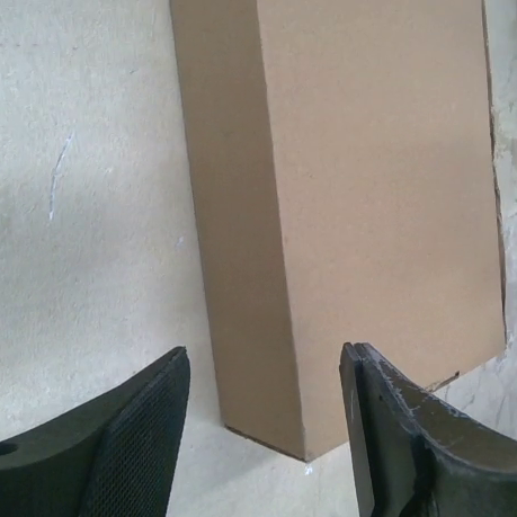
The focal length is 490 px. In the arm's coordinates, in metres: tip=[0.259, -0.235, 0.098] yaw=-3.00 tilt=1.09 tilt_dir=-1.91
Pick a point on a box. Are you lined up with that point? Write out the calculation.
Box: at (336, 109)
Spot straight below the gripper: (147, 335)
Error right in the picture ~ 0.051 m
Error up in the picture ~ 0.097 m
Picture right, in the arm's axes = (cos(yaw), sin(yaw)) = (cos(-3.00), sin(-3.00)) = (-0.990, -0.141)
Picture up, in the arm's axes = (-sin(yaw), cos(yaw)) = (0.141, -0.990)
Move = error right * picture right + error up * picture up = 0.051 * (-0.990, -0.141) + 0.097 * (0.141, -0.990) = (-0.037, -0.103) m
Target = tip + move = (0.259, -0.235) + (-0.037, -0.103) = (0.222, -0.338) m
Length of the move = sqrt((-0.037)**2 + (-0.103)**2) = 0.109 m
Lined up (within 0.02 m)? 0.109 >= 0.02, so no
